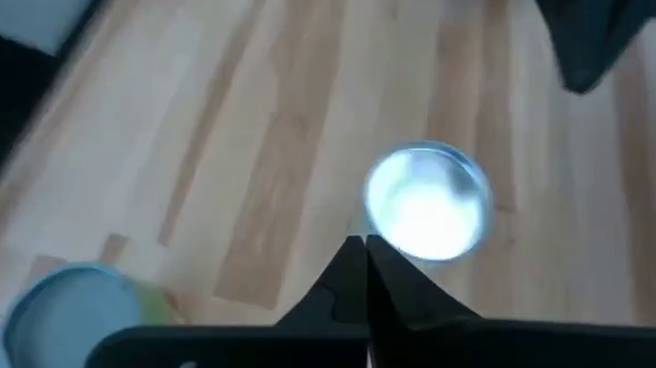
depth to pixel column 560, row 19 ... 16.3 cm.
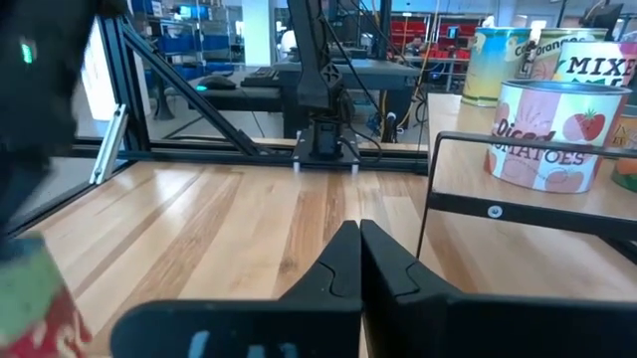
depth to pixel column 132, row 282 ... 31.5 cm.
